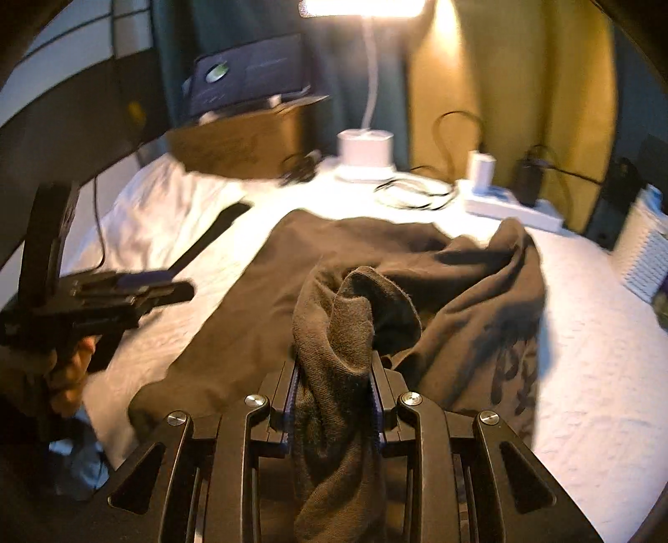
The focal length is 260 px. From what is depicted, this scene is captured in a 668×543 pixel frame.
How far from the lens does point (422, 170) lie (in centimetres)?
42.5

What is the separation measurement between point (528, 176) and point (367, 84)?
0.30 m

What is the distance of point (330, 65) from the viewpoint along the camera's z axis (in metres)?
0.32

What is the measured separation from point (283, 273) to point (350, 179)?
0.793 ft

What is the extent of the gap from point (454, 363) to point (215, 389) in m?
0.16

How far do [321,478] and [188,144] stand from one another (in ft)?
1.76

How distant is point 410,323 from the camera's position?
13.0 centimetres

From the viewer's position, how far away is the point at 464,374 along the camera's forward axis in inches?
4.76

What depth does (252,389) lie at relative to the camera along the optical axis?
0.16 meters

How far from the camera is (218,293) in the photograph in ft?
0.82

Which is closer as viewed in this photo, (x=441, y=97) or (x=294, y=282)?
(x=294, y=282)

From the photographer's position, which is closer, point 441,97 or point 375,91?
point 441,97

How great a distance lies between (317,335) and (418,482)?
0.07 m

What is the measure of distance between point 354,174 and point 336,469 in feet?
1.36

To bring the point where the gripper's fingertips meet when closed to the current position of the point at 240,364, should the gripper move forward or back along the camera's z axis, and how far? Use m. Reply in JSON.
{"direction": "forward", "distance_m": 0.053}

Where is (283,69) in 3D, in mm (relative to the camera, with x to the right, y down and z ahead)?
(-87, -382, 328)

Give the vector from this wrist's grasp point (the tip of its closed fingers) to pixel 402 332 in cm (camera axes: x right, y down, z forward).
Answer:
(3.6, -1.2, 0.2)

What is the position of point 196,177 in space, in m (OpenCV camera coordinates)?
(-0.228, -0.181, 0.359)

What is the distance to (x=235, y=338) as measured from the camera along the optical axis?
203 millimetres

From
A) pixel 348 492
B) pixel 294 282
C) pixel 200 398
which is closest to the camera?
pixel 348 492

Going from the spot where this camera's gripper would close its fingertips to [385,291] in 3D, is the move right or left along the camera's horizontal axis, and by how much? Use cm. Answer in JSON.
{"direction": "right", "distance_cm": 2.4}

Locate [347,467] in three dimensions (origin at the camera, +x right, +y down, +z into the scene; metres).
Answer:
(0.007, 0.075, 0.087)

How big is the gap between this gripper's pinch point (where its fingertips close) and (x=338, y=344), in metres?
0.03

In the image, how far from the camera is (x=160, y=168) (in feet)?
1.11

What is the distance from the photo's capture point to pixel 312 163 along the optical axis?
430mm

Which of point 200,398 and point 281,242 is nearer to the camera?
point 200,398

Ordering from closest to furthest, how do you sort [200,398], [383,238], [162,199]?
[200,398] → [383,238] → [162,199]
